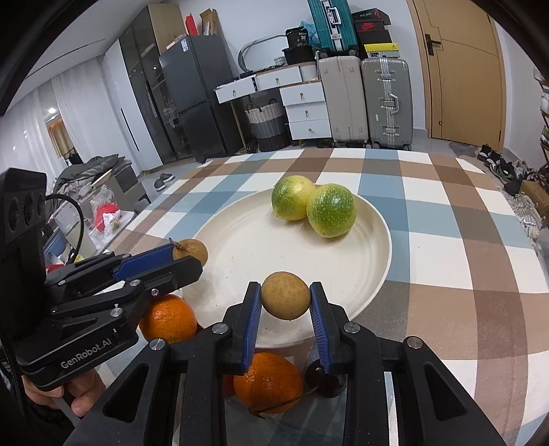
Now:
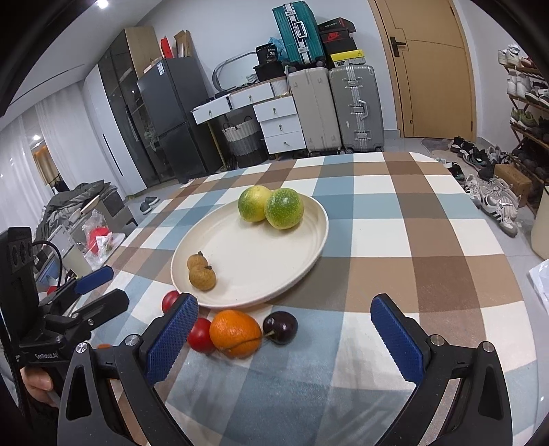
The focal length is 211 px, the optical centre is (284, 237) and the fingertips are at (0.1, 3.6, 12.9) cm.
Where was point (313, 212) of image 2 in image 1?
[365, 218]
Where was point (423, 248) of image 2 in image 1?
[484, 280]
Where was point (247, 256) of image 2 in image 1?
[281, 267]
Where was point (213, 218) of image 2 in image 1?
[238, 209]
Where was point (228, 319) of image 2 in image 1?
[261, 370]
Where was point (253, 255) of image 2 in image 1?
[288, 266]
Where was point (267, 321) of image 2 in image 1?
[310, 370]
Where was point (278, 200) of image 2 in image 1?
[327, 199]
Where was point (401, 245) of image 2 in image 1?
[463, 273]
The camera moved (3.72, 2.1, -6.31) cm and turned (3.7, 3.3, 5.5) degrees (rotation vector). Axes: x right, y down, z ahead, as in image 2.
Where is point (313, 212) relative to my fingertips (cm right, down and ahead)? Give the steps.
In image 1: (365, 218)
Lens distortion: too large to triangulate
Depth by eye ≈ 29.9 cm
Right of the camera = (x - centre x) * depth / focal length = (313 - 284) * 29.9 / 211 = 4.1 cm
Down from the camera = (y - centre y) * depth / focal length = (212 - 237) * 29.9 / 211 = -3.5 cm
Offset = (right, down, depth) - fingertips = (4.1, -3.5, 29.9) - (0.1, 3.6, 12.9) = (4.0, -7.1, 17.0) cm
If I closed now, would that point be between the fingertips? no
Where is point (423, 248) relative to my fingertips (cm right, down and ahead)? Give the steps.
In image 1: (484, 280)
Lens distortion: too large to triangulate
Depth by eye ≈ 21.5 cm
Right of the camera ≈ 16.9 cm
Down from the camera ≈ 1.4 cm
Offset = (right, down, depth) - fingertips = (16.9, 1.4, 21.5) - (0.1, 3.6, 12.9) = (16.8, -2.2, 8.6) cm
If I closed now, would that point be between the fingertips? no
